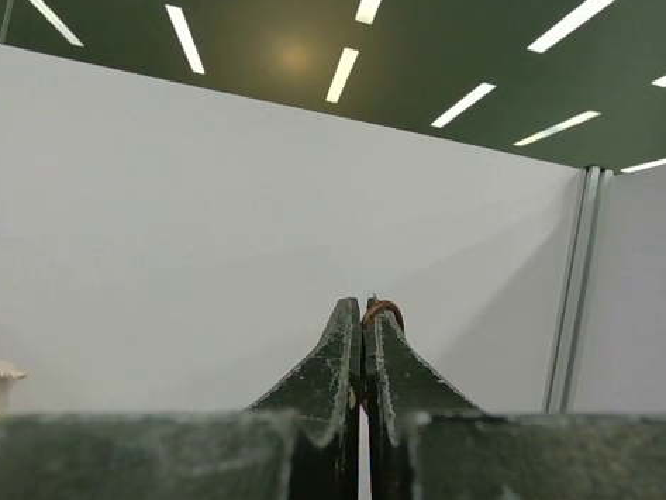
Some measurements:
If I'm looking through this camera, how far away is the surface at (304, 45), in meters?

I'd say 0.958 meters.

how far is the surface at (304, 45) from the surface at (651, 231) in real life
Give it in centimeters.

About 63.6 centimeters.

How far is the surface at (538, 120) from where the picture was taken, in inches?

Looks like 37.0 inches.

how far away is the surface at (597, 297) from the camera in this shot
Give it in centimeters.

The depth is 70.2 centimeters.

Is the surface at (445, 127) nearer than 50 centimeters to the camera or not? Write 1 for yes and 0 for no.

0

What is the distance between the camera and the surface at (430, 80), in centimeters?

Around 94.9 centimeters.

